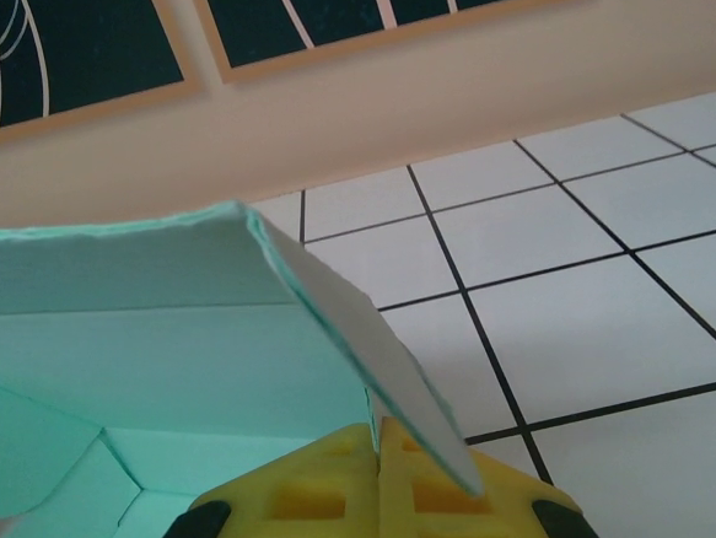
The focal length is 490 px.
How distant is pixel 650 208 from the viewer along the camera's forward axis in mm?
310

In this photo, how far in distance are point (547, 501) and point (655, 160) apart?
0.373 m

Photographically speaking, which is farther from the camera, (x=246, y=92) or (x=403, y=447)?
(x=246, y=92)

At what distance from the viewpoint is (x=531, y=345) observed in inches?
9.41

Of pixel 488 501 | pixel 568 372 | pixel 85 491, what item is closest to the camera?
pixel 488 501

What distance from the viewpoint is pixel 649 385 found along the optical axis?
0.206 metres

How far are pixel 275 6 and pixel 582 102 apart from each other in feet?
0.962

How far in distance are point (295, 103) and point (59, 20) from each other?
20.0cm

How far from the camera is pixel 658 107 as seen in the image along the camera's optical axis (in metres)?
0.432

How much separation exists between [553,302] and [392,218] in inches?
5.96

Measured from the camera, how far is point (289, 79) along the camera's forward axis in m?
0.435

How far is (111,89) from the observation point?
0.431m

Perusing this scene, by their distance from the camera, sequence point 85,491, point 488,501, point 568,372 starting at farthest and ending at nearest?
point 568,372 → point 85,491 → point 488,501

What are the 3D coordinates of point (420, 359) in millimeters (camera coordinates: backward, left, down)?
(-249, -32, 47)

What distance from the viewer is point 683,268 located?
25.9cm

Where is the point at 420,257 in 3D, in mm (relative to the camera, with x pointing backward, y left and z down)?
(-323, -42, -8)

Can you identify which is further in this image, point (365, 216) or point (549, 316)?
point (365, 216)

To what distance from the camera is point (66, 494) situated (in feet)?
0.578

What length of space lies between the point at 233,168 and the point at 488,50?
0.852 ft

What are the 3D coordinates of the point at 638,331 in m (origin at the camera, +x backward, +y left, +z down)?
(-0.231, -0.136, 0.030)

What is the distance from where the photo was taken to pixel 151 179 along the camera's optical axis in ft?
1.557

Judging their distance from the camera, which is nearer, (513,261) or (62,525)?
(62,525)
